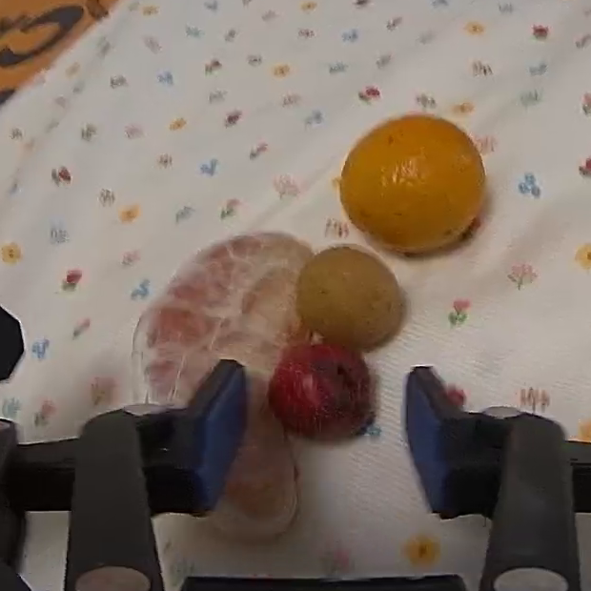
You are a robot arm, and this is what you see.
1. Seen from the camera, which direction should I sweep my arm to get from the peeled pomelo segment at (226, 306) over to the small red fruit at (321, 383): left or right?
Right
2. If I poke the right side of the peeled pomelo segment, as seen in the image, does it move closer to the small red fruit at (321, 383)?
No
